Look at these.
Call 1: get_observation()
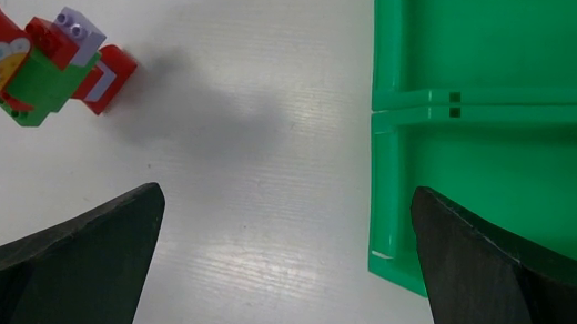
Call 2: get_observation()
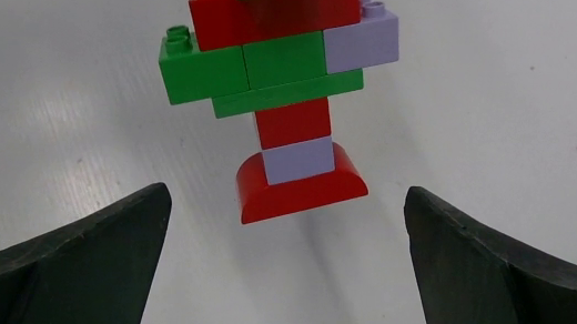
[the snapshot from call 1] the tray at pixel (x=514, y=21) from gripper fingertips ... 27.1 cm
